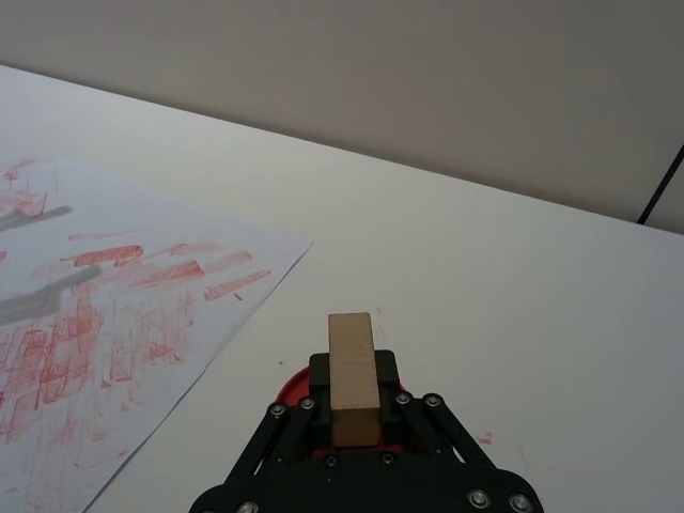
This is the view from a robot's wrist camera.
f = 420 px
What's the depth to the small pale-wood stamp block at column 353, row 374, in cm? About 15.0 centimetres
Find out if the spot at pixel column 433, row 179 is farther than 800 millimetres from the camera No
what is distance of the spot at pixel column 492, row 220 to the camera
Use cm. About 31.4 centimetres
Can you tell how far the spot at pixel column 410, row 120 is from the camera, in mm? About 366 millimetres
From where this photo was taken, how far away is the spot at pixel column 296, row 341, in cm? About 22.7 centimetres
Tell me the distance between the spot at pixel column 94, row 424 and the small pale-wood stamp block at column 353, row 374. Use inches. About 5.0 inches
